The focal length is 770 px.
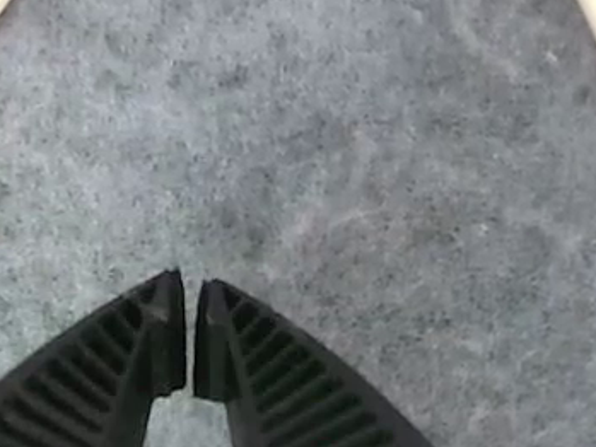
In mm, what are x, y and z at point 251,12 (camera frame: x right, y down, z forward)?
(-9, -42, 151)

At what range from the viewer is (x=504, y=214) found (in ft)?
0.525

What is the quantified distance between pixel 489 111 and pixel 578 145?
0.019 metres

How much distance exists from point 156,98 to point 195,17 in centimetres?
1.8

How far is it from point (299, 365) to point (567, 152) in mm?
81

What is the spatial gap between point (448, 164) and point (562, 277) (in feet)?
0.106

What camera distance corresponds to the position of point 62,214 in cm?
14.8

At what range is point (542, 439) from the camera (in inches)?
6.47

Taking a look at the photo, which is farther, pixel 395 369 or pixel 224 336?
pixel 395 369

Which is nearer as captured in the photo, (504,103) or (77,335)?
(77,335)

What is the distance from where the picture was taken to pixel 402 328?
159mm

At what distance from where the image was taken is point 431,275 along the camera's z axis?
159mm

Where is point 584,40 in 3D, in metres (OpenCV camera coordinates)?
(0.057, -0.037, 0.160)

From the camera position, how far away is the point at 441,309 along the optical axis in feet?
0.524

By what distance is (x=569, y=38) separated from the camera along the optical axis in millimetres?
159

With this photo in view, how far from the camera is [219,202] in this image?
0.152 m

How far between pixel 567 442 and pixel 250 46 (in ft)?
0.332

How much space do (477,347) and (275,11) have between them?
0.256ft

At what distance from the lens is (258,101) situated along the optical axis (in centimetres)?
15.2

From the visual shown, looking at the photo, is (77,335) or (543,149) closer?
(77,335)

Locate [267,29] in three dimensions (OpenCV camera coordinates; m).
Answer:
(-0.006, -0.038, 0.151)
